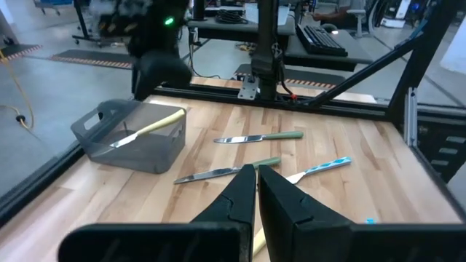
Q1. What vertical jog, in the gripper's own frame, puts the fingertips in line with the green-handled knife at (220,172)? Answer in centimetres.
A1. Down 17.7 cm.

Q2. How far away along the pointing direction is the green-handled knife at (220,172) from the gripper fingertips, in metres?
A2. 0.317 m.

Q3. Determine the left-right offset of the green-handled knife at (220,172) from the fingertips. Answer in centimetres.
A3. Left 3.9 cm.

